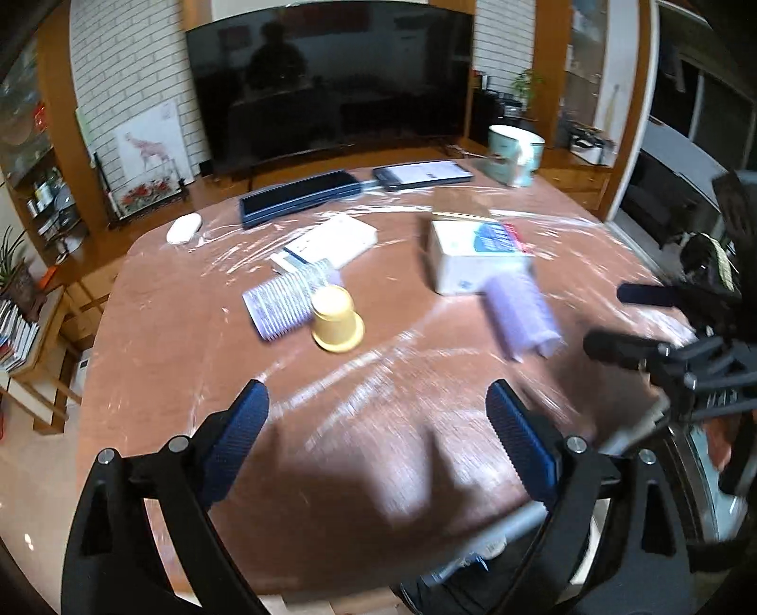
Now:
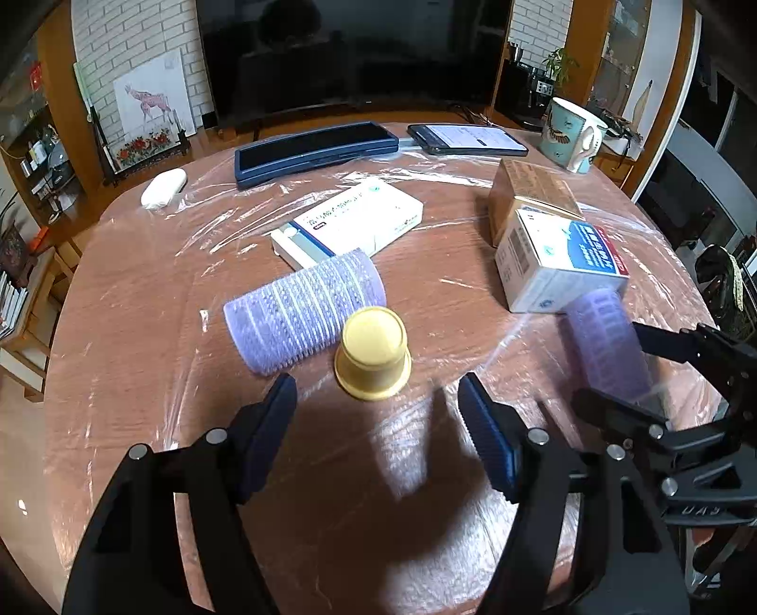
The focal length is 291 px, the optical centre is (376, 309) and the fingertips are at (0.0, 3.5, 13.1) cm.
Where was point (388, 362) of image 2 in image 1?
[343, 316]
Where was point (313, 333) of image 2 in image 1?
[299, 308]
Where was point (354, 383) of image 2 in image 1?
[323, 338]
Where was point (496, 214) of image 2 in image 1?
[428, 229]
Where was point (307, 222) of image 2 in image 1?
[295, 247]
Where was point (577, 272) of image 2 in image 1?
[480, 256]
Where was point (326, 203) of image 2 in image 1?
[307, 234]
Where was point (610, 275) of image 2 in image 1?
[512, 255]
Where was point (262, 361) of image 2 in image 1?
[268, 329]
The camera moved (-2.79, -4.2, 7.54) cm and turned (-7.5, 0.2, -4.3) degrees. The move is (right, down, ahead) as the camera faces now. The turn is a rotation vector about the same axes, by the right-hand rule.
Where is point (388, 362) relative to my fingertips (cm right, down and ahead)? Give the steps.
Same point in image 1: (343, 316)
Lens distortion: small
Corrected for the turn = (343, 316) rotated by (7.5, -0.2, 4.3) degrees = (343, 275)
Disparity in y = 275 - 362 = -87 px
Pixels from centre = 275 - 309 = -34 px
Depth = (focal length × move down - pixels from centre × move ahead) / disparity = (291 × (-4.2) - (-34) × 7.54) / (-87) = (-1222.2 - (-256.36)) / (-87) = -965.84 / (-87) = 11.1 cm
Right of the camera = (x - centre x) × depth / focal length = (388 - 376) × 11.1 / 291 = 0.5 cm
Down from the camera = (y - centre y) × depth / focal length = (362 - 309) × 11.1 / 291 = 2.0 cm
Offset = (right, down, depth) - fingertips = (0.5, 2.0, 11.1) - (0.0, 3.5, 13.1) = (0.5, -1.5, -2.0) cm
Would the fingertips close on that exact spot? no
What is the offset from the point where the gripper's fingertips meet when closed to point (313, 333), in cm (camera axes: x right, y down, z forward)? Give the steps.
Same point in image 1: (299, 308)
Lens distortion: small
Corrected for the turn = (299, 308) rotated by (7.5, -0.2, 4.3) degrees = (299, 264)
Disparity in y = 264 - 333 = -69 px
Pixels from centre = 264 - 309 = -45 px
Depth = (focal length × move down - pixels from centre × move ahead) / disparity = (291 × (-4.2) - (-45) × 7.54) / (-69) = (-1222.2 - (-339.3)) / (-69) = -882.9 / (-69) = 12.8 cm
Right of the camera = (x - centre x) × depth / focal length = (313 - 376) × 12.8 / 291 = -2.8 cm
Down from the camera = (y - centre y) × depth / focal length = (333 - 309) × 12.8 / 291 = 1.1 cm
Offset = (right, down, depth) - fingertips = (-2.8, 1.1, 12.8) - (0.0, 3.5, 13.1) = (-2.8, -2.4, -0.3) cm
Would the fingertips close on that exact spot? no
